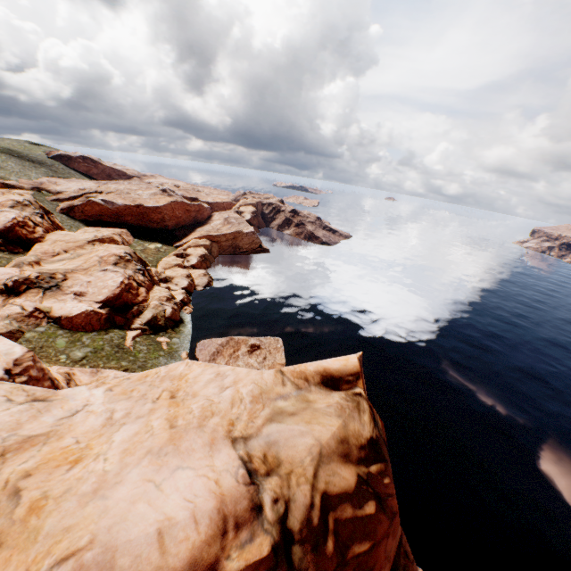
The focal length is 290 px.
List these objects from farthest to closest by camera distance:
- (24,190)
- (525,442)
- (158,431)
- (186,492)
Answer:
(24,190) → (525,442) → (158,431) → (186,492)

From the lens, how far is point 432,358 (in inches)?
1981

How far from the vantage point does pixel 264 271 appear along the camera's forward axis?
75.1 m

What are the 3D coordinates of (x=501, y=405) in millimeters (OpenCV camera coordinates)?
(31733, 17601, 41875)

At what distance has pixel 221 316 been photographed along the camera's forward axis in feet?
172

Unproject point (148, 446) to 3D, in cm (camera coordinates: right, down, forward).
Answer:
(-426, 501, 888)

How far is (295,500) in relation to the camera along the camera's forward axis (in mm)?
8633

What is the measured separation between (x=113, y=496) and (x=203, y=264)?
64856 millimetres

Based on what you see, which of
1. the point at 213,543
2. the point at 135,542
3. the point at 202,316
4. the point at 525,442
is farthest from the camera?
the point at 202,316

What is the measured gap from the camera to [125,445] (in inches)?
348

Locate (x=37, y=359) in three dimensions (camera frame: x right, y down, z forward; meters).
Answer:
(-13.05, 3.91, 15.00)

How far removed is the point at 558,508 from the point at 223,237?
2989 inches

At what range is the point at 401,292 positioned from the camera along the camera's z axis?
7612 centimetres

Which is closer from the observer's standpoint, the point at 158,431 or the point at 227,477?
the point at 227,477

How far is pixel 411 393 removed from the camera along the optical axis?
41.3 meters

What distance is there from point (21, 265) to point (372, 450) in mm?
52244

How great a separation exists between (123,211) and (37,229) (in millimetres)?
23532

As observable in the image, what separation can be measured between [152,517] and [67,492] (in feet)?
7.07

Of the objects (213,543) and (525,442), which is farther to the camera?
(525,442)

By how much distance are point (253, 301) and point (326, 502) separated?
51.2 m

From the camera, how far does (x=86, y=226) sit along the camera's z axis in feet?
222

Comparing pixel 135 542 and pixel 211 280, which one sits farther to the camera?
pixel 211 280

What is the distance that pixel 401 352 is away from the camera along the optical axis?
5041 cm
